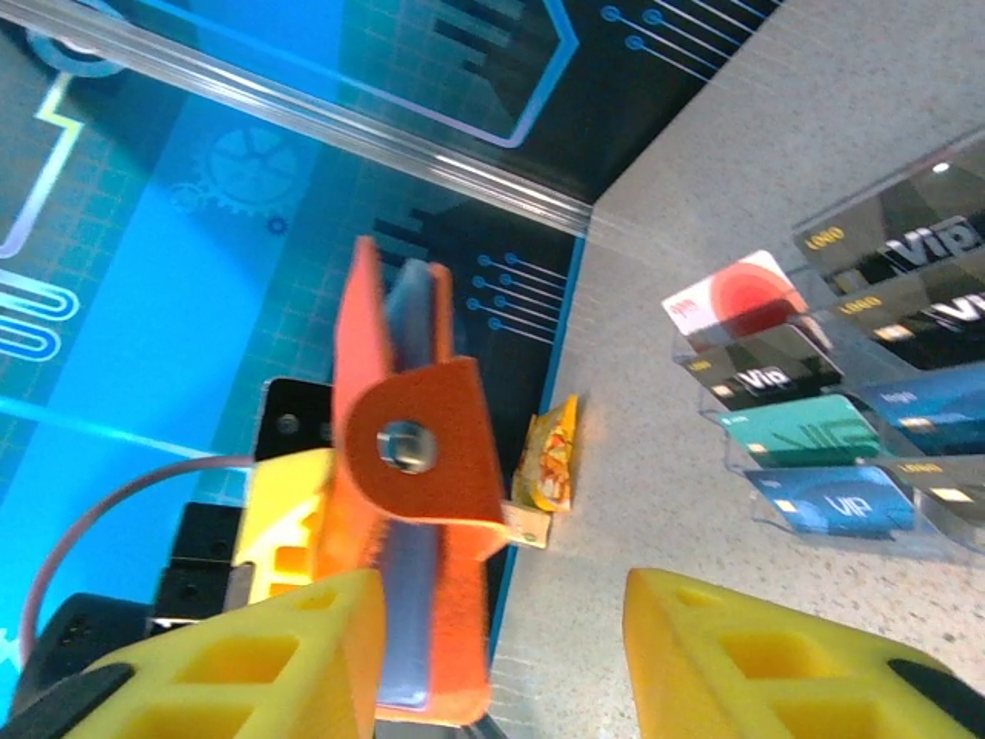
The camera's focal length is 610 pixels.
how far forward along the gripper's axis is the credit cards relative to the finger tips
Tell me briefly.

Approximately 0.160 meters.

Side offset from my fingertips to the credit cards? Tell me briefly.

About 0.138 meters to the right.

